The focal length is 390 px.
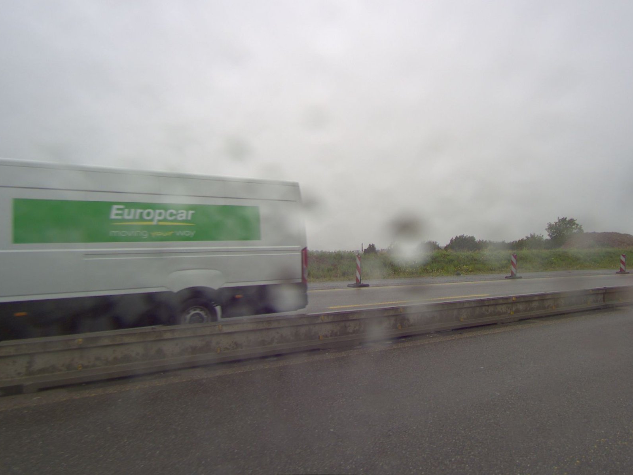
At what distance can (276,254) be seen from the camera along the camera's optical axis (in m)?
6.67

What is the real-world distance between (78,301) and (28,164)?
182 cm

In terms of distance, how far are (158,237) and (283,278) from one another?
209 cm

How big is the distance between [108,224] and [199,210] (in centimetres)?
126

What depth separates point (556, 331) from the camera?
8189 mm

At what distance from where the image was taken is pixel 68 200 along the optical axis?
5257 millimetres

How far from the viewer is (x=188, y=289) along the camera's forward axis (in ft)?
19.5

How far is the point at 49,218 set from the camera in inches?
202

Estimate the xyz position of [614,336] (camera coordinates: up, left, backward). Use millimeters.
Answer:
(-1887, -5912, -7647)

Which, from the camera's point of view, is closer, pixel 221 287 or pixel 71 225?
pixel 71 225

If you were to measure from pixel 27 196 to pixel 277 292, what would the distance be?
3.68m

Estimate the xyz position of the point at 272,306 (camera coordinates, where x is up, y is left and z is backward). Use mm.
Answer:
(-1119, 741, -6551)

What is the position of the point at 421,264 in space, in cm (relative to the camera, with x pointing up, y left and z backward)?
(-179, -731, -2708)

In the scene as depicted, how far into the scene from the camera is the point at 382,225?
7.40m

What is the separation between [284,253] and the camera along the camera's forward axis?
6.70 meters

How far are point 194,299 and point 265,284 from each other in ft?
3.92

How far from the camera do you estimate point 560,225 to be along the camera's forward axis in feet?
27.2

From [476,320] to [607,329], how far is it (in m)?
2.78

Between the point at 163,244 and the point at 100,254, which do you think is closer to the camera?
the point at 100,254

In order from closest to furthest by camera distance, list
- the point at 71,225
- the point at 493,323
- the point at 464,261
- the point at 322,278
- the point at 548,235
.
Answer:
1. the point at 71,225
2. the point at 322,278
3. the point at 493,323
4. the point at 548,235
5. the point at 464,261

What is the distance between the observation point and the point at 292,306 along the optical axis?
666 centimetres

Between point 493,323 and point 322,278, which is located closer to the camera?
point 322,278

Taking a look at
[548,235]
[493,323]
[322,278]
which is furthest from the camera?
[548,235]
